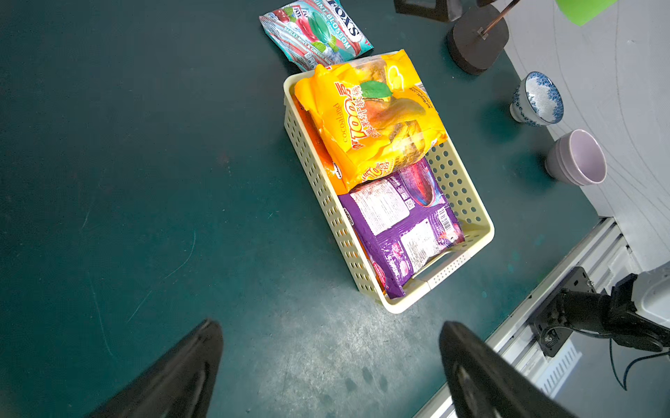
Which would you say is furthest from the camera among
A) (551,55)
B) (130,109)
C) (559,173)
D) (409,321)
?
(551,55)

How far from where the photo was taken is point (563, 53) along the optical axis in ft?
1.735

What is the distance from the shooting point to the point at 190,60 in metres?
0.330

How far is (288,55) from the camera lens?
36.8 centimetres

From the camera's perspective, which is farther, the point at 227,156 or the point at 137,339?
the point at 227,156

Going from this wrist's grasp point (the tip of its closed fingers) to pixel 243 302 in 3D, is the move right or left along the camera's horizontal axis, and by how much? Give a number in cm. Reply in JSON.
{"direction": "left", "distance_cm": 10.9}

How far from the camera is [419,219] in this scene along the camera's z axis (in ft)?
1.017

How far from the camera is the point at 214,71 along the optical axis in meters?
0.338

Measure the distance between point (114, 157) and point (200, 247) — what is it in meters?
0.141

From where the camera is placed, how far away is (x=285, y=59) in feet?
1.242

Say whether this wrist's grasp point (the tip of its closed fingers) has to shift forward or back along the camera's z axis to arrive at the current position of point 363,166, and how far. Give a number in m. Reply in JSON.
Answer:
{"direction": "forward", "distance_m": 0.156}

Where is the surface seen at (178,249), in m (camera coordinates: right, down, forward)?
(-0.183, 0.053, 0.281)

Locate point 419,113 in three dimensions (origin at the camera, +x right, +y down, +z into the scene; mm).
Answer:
(107, -100, 284)

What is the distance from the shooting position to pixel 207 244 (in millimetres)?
291

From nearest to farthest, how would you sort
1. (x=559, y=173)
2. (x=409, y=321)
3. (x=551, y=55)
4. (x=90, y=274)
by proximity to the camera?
1. (x=90, y=274)
2. (x=409, y=321)
3. (x=559, y=173)
4. (x=551, y=55)

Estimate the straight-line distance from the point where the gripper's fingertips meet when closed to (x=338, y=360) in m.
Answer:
0.261

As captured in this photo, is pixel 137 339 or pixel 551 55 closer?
pixel 137 339

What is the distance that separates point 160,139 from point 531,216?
66.4 centimetres

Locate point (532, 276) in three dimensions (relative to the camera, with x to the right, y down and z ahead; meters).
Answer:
(0.386, 0.133, 0.449)

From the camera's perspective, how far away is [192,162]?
305mm

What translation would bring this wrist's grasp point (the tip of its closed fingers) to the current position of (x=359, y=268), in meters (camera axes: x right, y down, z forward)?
(0.036, 0.028, 0.203)

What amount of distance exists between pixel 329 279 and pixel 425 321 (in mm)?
168

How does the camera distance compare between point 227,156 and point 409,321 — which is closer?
point 227,156

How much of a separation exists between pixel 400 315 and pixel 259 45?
0.447 metres

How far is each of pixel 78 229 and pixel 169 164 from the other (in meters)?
0.109

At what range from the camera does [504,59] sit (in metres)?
0.566

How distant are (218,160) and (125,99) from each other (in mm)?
130
